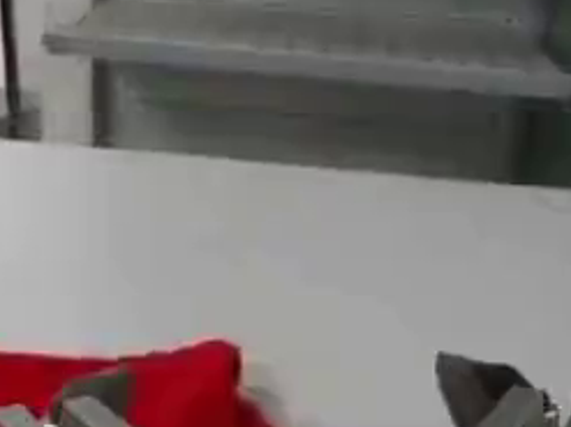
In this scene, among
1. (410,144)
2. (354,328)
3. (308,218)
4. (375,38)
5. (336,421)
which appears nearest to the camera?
(336,421)

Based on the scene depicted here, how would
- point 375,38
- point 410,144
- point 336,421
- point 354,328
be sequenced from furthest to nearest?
1. point 410,144
2. point 375,38
3. point 354,328
4. point 336,421

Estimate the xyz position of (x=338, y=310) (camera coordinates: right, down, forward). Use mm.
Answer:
(29, 53, 423)

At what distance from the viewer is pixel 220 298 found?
42.4cm

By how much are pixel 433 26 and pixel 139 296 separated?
1.210 metres

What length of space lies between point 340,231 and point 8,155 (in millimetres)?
280

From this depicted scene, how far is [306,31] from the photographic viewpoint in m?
1.418

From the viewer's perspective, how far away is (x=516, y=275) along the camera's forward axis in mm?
474

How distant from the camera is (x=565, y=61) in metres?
1.343

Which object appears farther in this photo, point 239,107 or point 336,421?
point 239,107

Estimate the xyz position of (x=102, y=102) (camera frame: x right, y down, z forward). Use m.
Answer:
(-0.403, -0.243, 1.682)

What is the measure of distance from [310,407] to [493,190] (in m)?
0.317

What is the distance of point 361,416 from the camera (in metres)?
0.342

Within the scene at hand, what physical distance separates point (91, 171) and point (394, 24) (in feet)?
3.427

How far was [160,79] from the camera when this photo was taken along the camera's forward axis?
65.39 inches

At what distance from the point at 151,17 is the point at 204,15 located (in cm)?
10.6

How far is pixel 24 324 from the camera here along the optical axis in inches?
15.36

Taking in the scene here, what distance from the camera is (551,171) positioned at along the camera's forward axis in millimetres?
1472

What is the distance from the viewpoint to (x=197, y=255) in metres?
0.472

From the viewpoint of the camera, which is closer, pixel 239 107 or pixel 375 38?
pixel 375 38

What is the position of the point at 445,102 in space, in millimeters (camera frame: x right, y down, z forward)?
(333, -231, 1609)

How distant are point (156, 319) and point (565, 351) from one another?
21.5cm

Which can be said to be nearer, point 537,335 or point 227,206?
point 537,335
